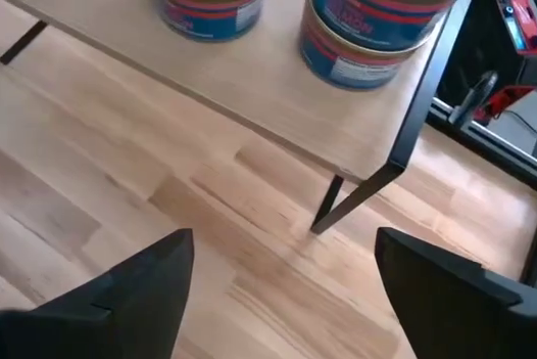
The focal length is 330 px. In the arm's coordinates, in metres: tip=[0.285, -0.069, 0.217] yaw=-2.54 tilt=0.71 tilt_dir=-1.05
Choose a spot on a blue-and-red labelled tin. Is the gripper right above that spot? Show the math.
Blue-and-red labelled tin: pixel (207, 19)
Spot straight below the gripper: (253, 282)
Gap right in the image ≈ -0.042 m
Gap up in the image ≈ 0.158 m
Image right, in the arm's axes = (cos(yaw), sin(yaw)) = (cos(-2.54), sin(-2.54)) = (-0.824, -0.566)
Image up, in the arm's axes = (-sin(yaw), cos(yaw)) = (0.566, -0.824)
Move = gap right · image right + gap up · image up = -0.042 · (-0.824, -0.566) + 0.158 · (0.566, -0.824) = (0.124, -0.106) m
Goal = tip + move = (0.285, -0.069) + (0.124, -0.106) = (0.409, -0.175) m
Distance to move = √(0.124² + (-0.106)²) = 0.163 m
Lined up (within 0.02 m)? 0.163 ≥ 0.02, so no
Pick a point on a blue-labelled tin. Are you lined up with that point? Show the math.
Blue-labelled tin: pixel (355, 66)
Spot straight below the gripper: (253, 282)
Gap right in the image ≈ 0.056 m
Gap up in the image ≈ 0.125 m
Image right, in the arm's axes = (cos(yaw), sin(yaw)) = (cos(-2.54), sin(-2.54)) = (-0.824, -0.566)
Image up, in the arm's axes = (-sin(yaw), cos(yaw)) = (0.566, -0.824)
Move = gap right · image right + gap up · image up = 0.056 · (-0.824, -0.566) + 0.125 · (0.566, -0.824) = (0.025, -0.135) m
Goal = tip + move = (0.285, -0.069) + (0.025, -0.135) = (0.310, -0.204) m
Distance to move = √(0.025² + (-0.135)²) = 0.137 m
Lined up (within 0.02 m)? 0.137 ≥ 0.02, so no
